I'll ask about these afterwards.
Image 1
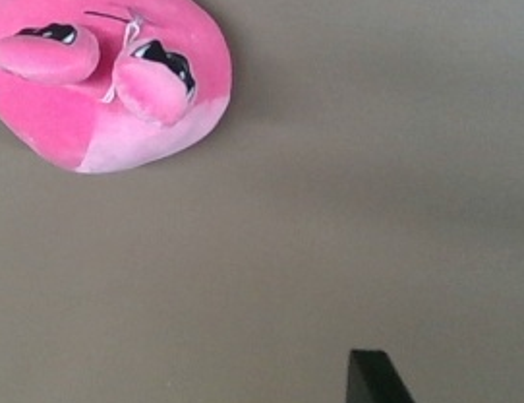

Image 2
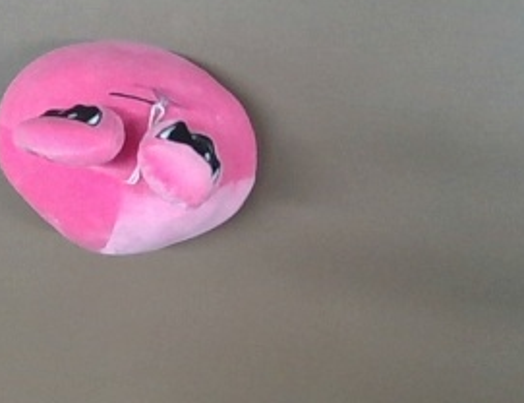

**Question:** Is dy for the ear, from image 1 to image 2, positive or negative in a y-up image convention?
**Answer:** negative

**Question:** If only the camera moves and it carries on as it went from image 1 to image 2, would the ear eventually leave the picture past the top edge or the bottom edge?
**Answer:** the bottom edge

